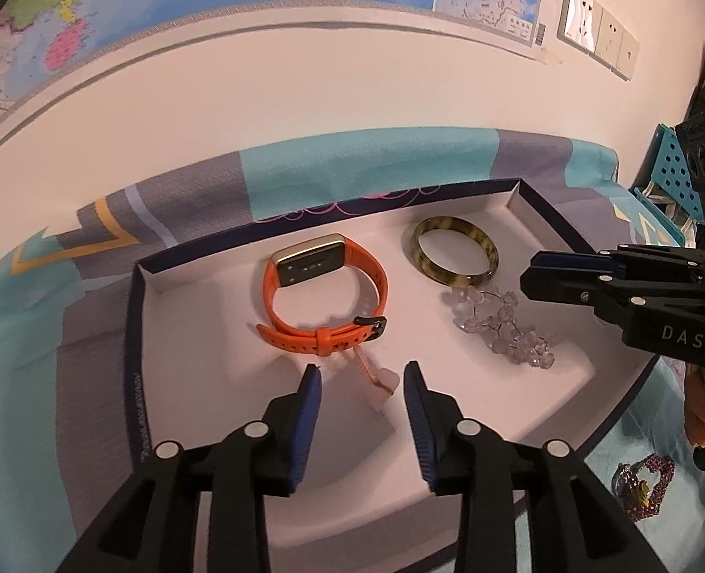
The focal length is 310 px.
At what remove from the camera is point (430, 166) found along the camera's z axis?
259 millimetres

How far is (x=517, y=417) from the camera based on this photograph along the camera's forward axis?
130 mm

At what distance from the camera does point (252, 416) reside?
127 millimetres

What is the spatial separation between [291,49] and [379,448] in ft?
0.82

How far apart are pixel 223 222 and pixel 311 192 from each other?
0.07 metres

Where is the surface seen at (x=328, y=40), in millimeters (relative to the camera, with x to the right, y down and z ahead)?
(-19, -178, 166)

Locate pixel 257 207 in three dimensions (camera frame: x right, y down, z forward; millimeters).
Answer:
(-75, -62, 224)

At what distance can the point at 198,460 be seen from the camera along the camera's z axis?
6.7cm

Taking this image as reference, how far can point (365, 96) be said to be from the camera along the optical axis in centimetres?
21.1

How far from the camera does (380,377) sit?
142mm

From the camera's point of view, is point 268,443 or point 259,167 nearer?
point 268,443

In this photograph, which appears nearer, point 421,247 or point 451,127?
point 421,247

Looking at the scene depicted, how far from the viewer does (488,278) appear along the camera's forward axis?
17.9 centimetres

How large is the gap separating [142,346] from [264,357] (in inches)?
2.64

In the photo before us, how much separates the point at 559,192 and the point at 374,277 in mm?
278

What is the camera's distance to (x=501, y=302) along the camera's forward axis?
0.562ft

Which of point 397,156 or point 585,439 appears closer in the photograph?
point 585,439
